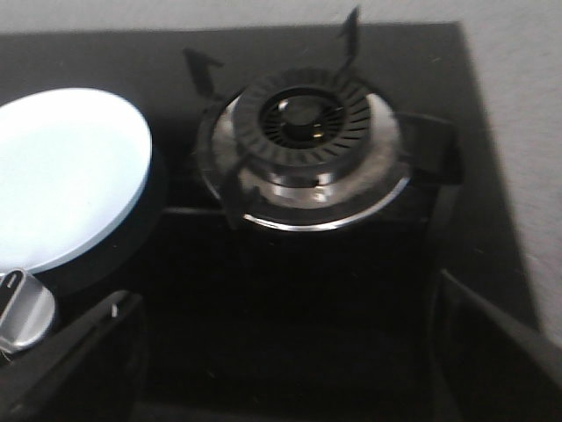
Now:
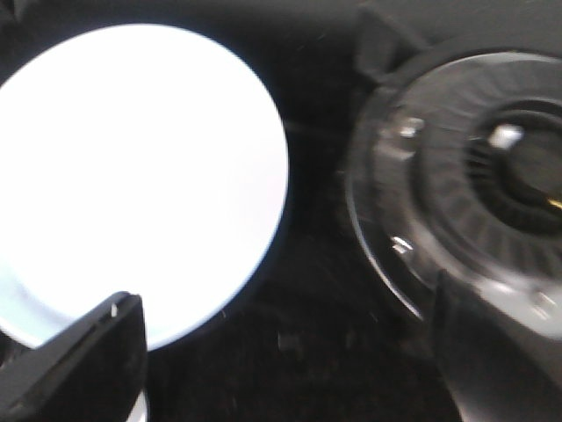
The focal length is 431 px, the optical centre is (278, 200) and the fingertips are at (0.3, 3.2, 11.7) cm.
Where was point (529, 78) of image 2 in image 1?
[279, 80]
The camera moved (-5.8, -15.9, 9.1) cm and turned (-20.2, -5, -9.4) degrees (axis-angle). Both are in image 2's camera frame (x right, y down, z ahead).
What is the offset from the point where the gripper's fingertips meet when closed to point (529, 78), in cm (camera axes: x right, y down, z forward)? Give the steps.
In image 1: (279, 80)
Lens distortion: small
Corrected for the turn = (279, 80) rotated by (20.2, 5, 9.4) degrees = (358, -106)
Disparity in y = -106 - 78 = -184 px
Pixels from centre = -106 - 200 = -306 px
Depth = (focal length * move down - pixels from centre * move ahead) / disparity = (431 * (-15.9) - (-306) * 9.1) / (-184) = (-6852.9 - (-2784.6)) / (-184) = -4068.3 / (-184) = 22.1 cm
Right of the camera: about 12.7 cm
Down from the camera: about -6.2 cm
Offset = (right, down, depth) - fingertips = (12.7, -6.2, 22.1) - (0.3, 3.2, 11.7) = (12.4, -9.4, 10.4) cm
Would closing now pinch that exact spot? no
